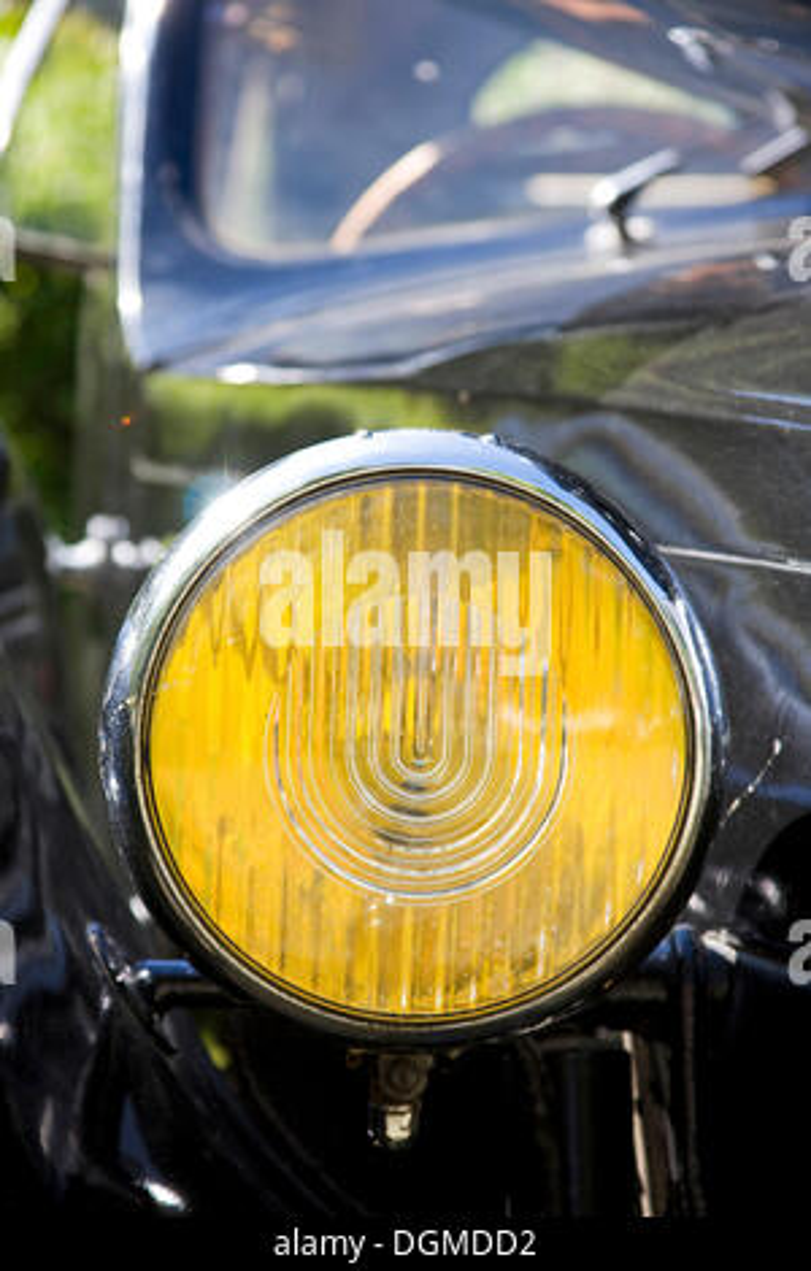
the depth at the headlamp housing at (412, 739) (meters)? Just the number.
0.91
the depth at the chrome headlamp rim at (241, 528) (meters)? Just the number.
0.90
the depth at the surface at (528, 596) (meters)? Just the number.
0.90
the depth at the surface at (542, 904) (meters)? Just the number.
0.91
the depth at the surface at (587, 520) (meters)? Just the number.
0.90
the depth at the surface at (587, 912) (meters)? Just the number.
0.90
